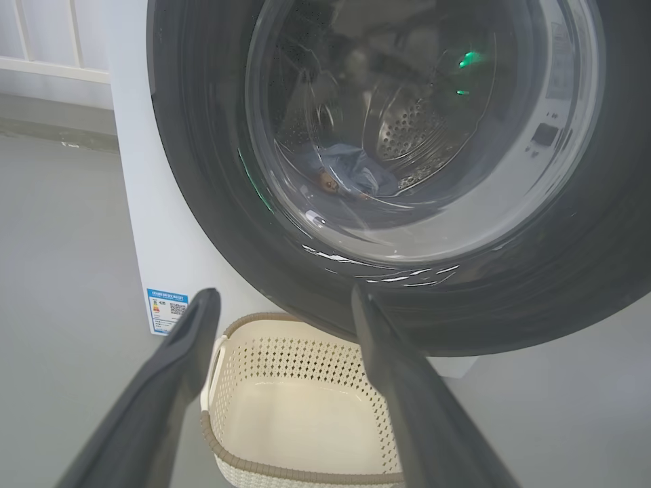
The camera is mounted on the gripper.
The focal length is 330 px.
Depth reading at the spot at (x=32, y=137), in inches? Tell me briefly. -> 40.3 inches from the camera.
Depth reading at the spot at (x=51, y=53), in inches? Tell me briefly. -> 37.5 inches from the camera.
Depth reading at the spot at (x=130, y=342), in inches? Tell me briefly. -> 21.4 inches from the camera.
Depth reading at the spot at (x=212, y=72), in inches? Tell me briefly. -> 11.9 inches from the camera.
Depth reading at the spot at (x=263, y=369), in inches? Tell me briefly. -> 21.2 inches from the camera.
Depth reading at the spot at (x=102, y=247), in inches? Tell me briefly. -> 27.7 inches from the camera.
